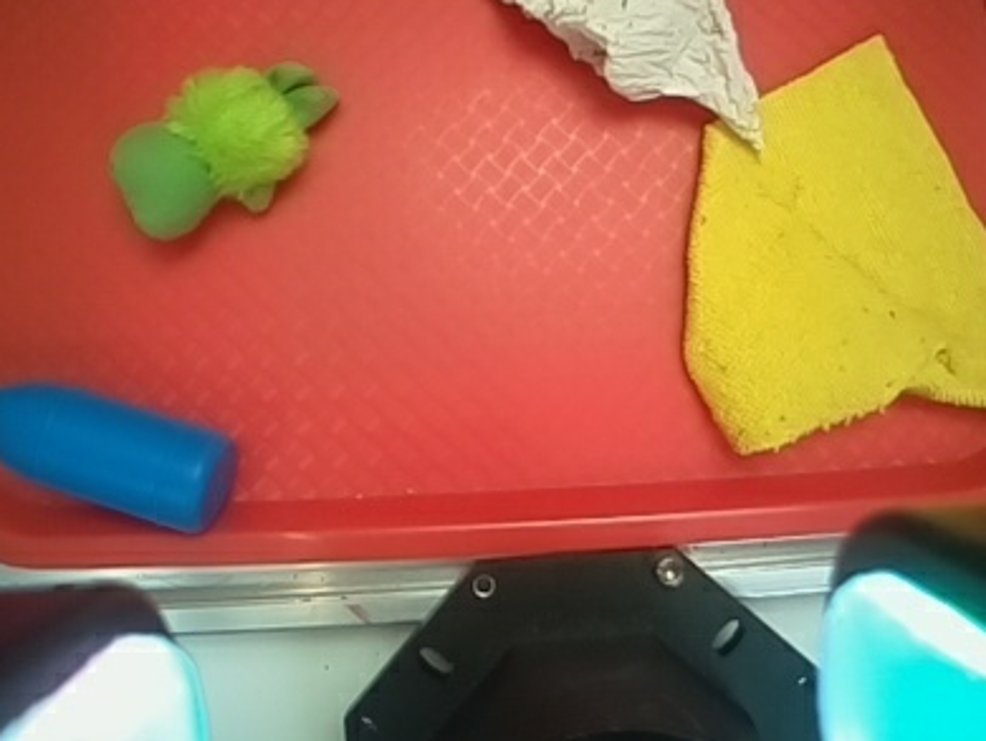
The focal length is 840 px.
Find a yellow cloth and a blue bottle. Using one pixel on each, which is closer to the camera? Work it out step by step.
Yellow cloth: pixel (853, 259), depth ≈ 31.9 cm
Blue bottle: pixel (77, 446), depth ≈ 28.6 cm
Compare the depths: 28.6 < 31.9
Closer: blue bottle
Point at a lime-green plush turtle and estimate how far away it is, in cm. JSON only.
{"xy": [211, 145], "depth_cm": 30.2}
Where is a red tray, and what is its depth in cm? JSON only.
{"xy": [486, 416], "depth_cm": 31.9}
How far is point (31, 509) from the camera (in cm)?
30.6
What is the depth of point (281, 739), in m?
0.310
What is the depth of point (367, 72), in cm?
33.0
